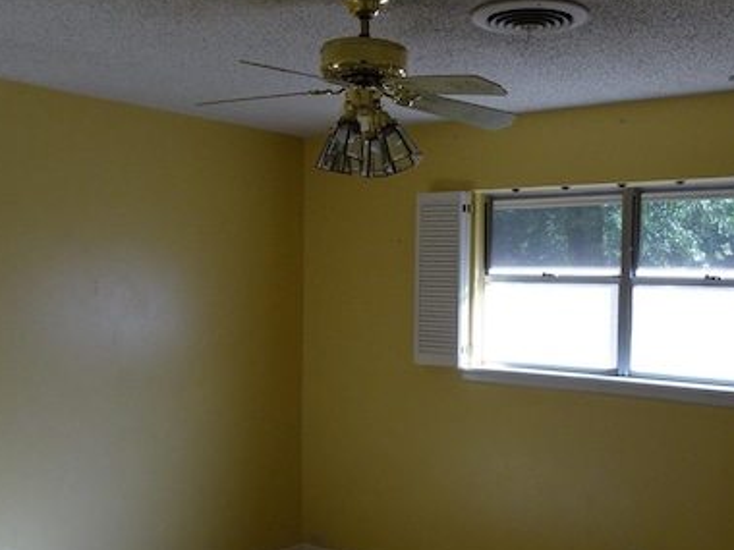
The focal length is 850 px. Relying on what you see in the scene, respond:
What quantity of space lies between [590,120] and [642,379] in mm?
1219

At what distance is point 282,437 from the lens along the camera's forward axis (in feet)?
16.1

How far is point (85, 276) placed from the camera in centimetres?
396

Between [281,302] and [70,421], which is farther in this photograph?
[281,302]

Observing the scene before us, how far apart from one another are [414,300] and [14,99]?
2.09m

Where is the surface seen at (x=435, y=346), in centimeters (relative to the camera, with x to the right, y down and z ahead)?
(36, 37, 433)

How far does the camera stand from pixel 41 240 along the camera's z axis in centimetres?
380

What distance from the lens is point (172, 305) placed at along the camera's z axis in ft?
14.2

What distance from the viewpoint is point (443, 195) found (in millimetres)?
4293

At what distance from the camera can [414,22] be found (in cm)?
264

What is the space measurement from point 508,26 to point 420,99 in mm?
423

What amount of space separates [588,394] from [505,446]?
20.8 inches

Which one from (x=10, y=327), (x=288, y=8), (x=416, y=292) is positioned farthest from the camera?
(x=416, y=292)

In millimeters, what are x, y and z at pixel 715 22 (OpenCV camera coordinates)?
(1068, -773, 2564)

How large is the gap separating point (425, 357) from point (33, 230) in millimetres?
1946

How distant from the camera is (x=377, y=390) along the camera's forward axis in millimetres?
4648

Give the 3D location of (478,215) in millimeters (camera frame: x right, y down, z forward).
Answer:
(574, -306, 4336)

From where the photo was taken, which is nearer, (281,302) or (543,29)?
(543,29)

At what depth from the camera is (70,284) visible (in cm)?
390

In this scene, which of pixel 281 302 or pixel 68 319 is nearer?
pixel 68 319

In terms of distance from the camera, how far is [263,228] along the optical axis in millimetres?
4769

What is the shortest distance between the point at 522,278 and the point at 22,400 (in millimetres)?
2387

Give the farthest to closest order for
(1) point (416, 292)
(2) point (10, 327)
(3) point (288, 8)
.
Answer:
1. (1) point (416, 292)
2. (2) point (10, 327)
3. (3) point (288, 8)
